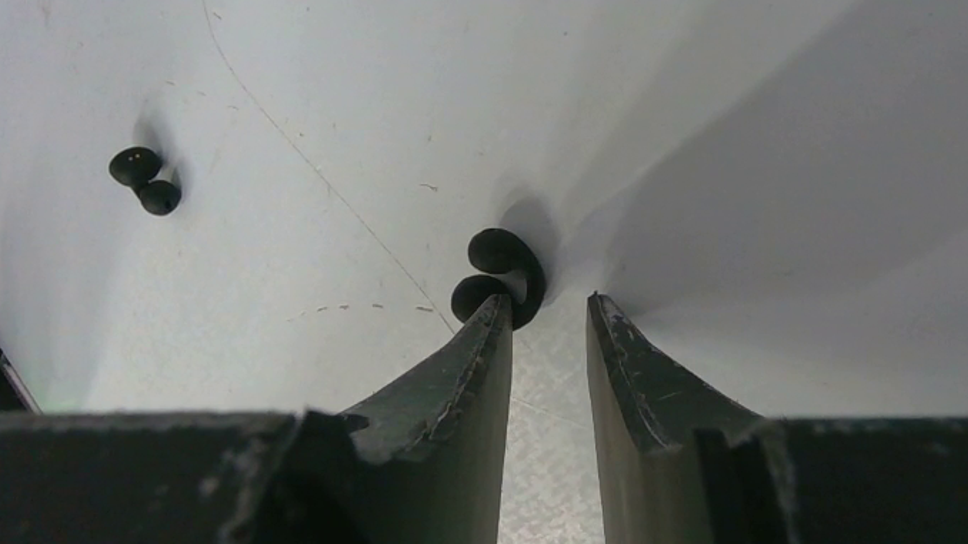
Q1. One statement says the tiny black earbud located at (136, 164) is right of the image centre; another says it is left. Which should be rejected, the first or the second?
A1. The first

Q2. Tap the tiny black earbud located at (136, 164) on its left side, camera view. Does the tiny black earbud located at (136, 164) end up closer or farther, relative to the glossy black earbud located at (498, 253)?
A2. Closer

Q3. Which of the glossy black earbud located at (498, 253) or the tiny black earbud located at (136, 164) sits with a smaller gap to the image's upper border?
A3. The tiny black earbud

